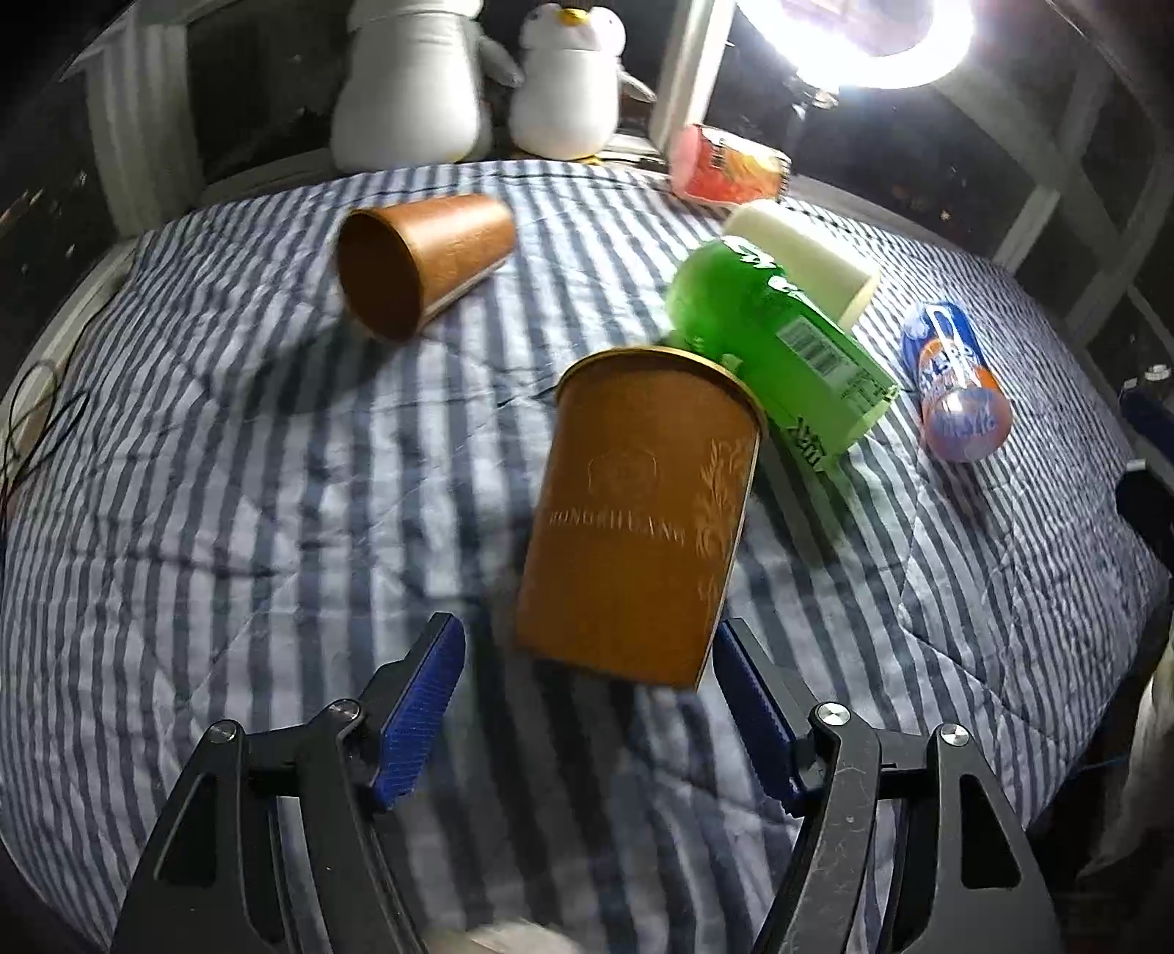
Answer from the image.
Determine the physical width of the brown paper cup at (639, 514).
5.7 centimetres
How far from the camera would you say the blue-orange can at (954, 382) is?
20.5 centimetres
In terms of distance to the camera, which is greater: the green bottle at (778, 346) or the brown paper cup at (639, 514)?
the green bottle
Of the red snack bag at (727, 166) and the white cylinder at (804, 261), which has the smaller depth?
the white cylinder
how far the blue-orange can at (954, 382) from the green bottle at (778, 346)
14.4 centimetres
